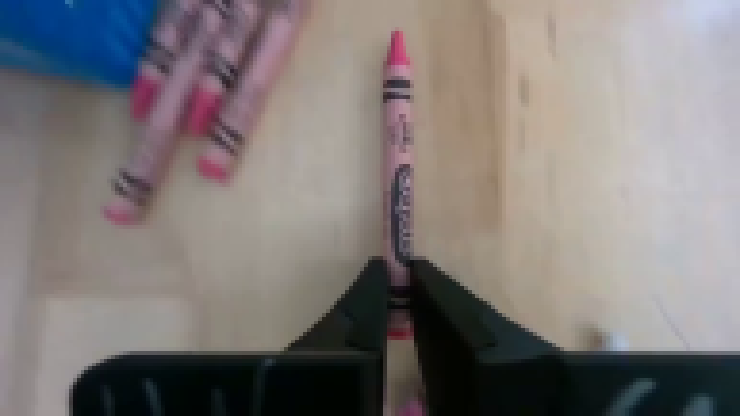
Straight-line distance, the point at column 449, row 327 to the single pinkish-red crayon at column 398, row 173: 5.2 centimeters.
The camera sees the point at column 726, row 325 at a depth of 11.4 centimeters.
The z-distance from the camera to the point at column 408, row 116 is 11.1 centimeters.
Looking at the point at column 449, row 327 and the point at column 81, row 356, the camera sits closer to the point at column 449, row 327.
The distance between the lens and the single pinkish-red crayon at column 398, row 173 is 10.9 centimeters.
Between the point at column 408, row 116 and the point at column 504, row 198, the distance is 3.8 centimeters.
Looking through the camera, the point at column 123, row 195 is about 10.2 centimeters away.
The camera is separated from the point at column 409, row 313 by 10.1 centimeters.
